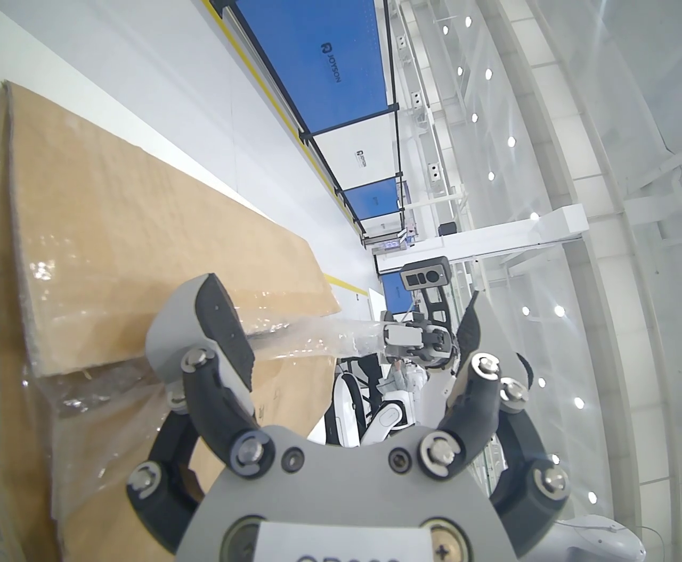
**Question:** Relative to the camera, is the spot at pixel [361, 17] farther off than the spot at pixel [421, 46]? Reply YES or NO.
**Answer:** NO

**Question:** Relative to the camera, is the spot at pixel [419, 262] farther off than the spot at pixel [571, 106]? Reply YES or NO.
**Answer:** NO

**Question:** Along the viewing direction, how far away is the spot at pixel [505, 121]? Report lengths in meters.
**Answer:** 5.11 m

